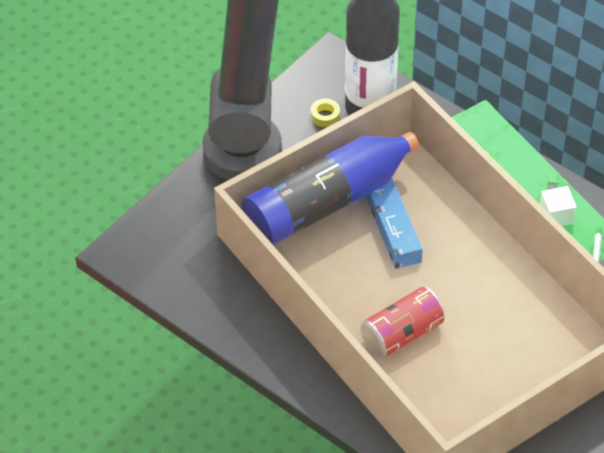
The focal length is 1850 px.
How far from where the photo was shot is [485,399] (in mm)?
2835

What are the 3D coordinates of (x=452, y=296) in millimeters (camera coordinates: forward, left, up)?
(2958, -241, -112)

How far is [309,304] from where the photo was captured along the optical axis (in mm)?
2833

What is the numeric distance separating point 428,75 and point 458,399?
1.054 m

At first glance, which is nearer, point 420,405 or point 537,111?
point 420,405

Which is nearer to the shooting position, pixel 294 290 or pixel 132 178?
pixel 294 290

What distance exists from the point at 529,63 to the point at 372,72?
505mm

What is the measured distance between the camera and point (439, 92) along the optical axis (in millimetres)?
3736

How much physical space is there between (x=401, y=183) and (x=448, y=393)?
426 millimetres

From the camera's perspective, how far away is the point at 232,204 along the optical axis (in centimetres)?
293.0

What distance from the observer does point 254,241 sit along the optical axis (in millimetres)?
2908

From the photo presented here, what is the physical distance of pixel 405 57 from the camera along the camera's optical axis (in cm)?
431.0

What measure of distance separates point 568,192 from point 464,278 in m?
0.232

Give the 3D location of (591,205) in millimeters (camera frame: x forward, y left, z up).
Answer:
(3076, -481, 35)

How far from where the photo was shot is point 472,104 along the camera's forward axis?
3688 millimetres

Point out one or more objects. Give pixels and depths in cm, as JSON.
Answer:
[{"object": "bottle", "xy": [326, 185], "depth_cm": 294.8}]

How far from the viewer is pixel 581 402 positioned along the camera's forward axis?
111.34 inches

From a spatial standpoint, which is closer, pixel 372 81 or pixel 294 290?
pixel 294 290
